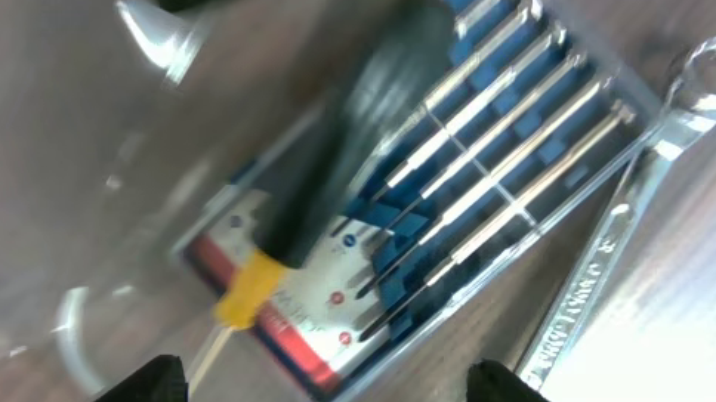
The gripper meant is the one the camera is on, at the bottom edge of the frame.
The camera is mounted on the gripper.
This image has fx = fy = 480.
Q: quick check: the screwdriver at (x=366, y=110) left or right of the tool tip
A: right
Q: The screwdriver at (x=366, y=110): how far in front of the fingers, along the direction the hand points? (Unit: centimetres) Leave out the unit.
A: 6.7
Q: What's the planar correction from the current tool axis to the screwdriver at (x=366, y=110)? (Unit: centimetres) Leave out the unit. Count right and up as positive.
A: 1.2, 3.8
